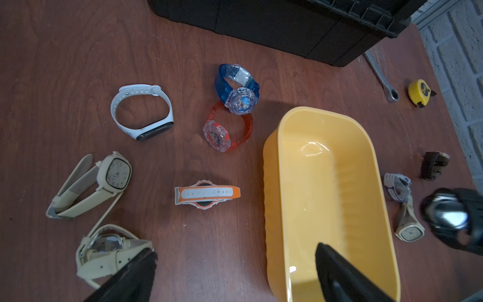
Q: Where is the blue watch left-right relative to the gripper fingers, and how far? Tell me briefly.
A: Maybe 2 mm to the right.
Q: Does pointing the jaws straight at the blue watch require an upward or a downward shift in the gripper camera image? Tell me briefly.
A: Up, as the camera sees it.
